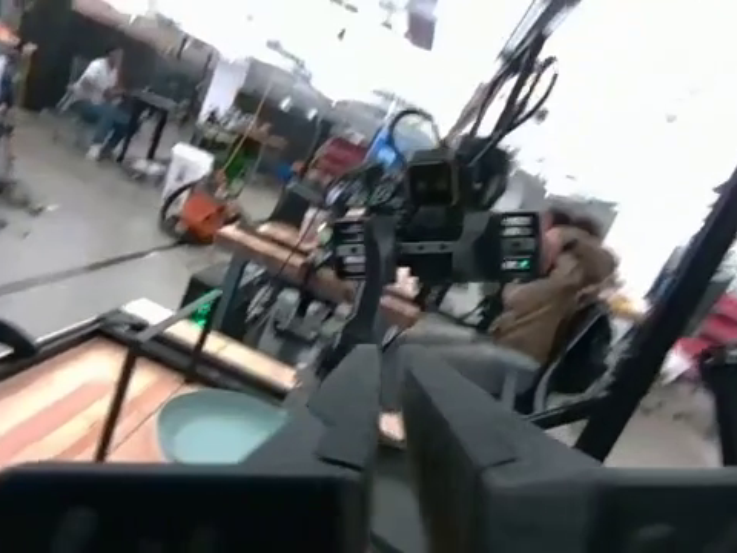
front-most of the spot at pixel (6, 370), the spot at pixel (146, 240) = The spot at pixel (6, 370)
